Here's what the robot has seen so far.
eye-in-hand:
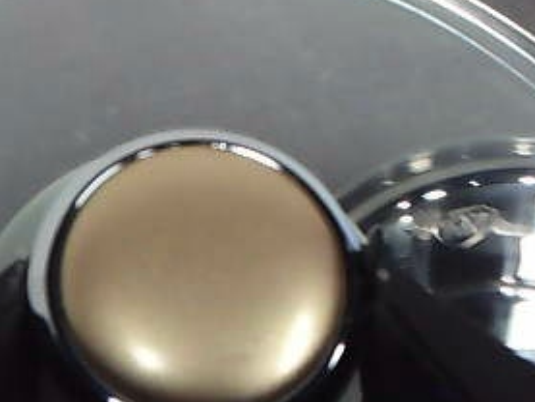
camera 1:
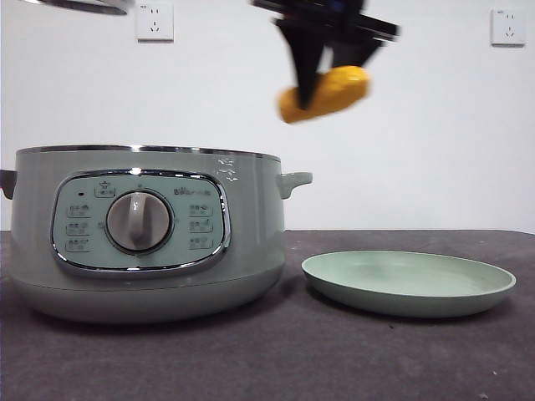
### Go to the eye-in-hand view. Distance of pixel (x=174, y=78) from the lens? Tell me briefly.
662 mm or so.

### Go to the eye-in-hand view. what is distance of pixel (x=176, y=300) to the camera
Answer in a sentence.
The depth is 102 mm.

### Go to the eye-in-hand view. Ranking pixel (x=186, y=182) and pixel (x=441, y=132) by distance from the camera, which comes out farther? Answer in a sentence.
That would be pixel (x=441, y=132).

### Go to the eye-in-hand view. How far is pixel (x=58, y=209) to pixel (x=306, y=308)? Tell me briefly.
Best guess: 32 mm.

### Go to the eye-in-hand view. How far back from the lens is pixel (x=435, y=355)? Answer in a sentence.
That's 100 mm.

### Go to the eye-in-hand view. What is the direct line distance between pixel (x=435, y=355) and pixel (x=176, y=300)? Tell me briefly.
Around 29 mm, point to point.

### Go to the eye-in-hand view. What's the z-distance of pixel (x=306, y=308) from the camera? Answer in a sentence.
It's 104 mm away.

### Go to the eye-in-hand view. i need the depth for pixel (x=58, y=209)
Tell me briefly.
About 108 mm.

